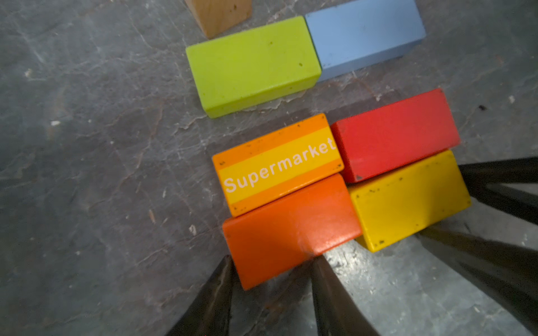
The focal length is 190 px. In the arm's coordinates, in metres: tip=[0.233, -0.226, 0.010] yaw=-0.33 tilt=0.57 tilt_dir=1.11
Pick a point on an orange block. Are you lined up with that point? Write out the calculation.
Orange block: at (290, 229)
Spot straight below the gripper: (271, 268)
Gap right in the image ~ 0.008 m
Gap up in the image ~ 0.021 m
Image right, in the arm's axes = (cos(yaw), sin(yaw)) = (cos(-0.33), sin(-0.33)) = (0.946, -0.324)
Image up, in the arm's axes = (-sin(yaw), cos(yaw)) = (0.324, 0.946)
Move = gap right * image right + gap up * image up = 0.008 * (0.946, -0.324) + 0.021 * (0.324, 0.946) = (0.014, 0.017) m
Target = tip + move = (0.233, -0.226) + (0.014, 0.017) = (0.247, -0.209) m
Distance to move = sqrt(0.014**2 + 0.017**2) = 0.022 m
Lined up (within 0.02 m)? 0.022 >= 0.02, so no
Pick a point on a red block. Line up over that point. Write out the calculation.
Red block: at (395, 133)
Spot straight below the gripper: (271, 268)
Gap right in the image ~ 0.062 m
Gap up in the image ~ 0.063 m
Image right, in the arm's axes = (cos(yaw), sin(yaw)) = (cos(-0.33), sin(-0.33)) = (0.946, -0.324)
Image up, in the arm's axes = (-sin(yaw), cos(yaw)) = (0.324, 0.946)
Move = gap right * image right + gap up * image up = 0.062 * (0.946, -0.324) + 0.063 * (0.324, 0.946) = (0.079, 0.040) m
Target = tip + move = (0.233, -0.226) + (0.079, 0.040) = (0.312, -0.186) m
Distance to move = sqrt(0.079**2 + 0.040**2) = 0.089 m
Already lined up (within 0.02 m)? 0.089 >= 0.02, so no
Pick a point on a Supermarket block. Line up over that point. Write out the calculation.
Supermarket block: at (278, 164)
Spot straight below the gripper: (271, 268)
Gap right in the image ~ 0.002 m
Gap up in the image ~ 0.049 m
Image right, in the arm's axes = (cos(yaw), sin(yaw)) = (cos(-0.33), sin(-0.33)) = (0.946, -0.324)
Image up, in the arm's axes = (-sin(yaw), cos(yaw)) = (0.324, 0.946)
Move = gap right * image right + gap up * image up = 0.002 * (0.946, -0.324) + 0.049 * (0.324, 0.946) = (0.018, 0.046) m
Target = tip + move = (0.233, -0.226) + (0.018, 0.046) = (0.251, -0.180) m
Distance to move = sqrt(0.018**2 + 0.046**2) = 0.049 m
Already lined up (within 0.02 m)? 0.049 >= 0.02, so no
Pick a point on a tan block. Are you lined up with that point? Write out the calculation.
Tan block: at (220, 14)
Spot straight below the gripper: (271, 268)
Gap right in the image ~ -0.026 m
Gap up in the image ~ 0.120 m
Image right, in the arm's axes = (cos(yaw), sin(yaw)) = (cos(-0.33), sin(-0.33)) = (0.946, -0.324)
Image up, in the arm's axes = (-sin(yaw), cos(yaw)) = (0.324, 0.946)
Move = gap right * image right + gap up * image up = -0.026 * (0.946, -0.324) + 0.120 * (0.324, 0.946) = (0.014, 0.122) m
Target = tip + move = (0.233, -0.226) + (0.014, 0.122) = (0.247, -0.104) m
Distance to move = sqrt(0.014**2 + 0.122**2) = 0.123 m
Lined up (within 0.02 m)? 0.123 >= 0.02, so no
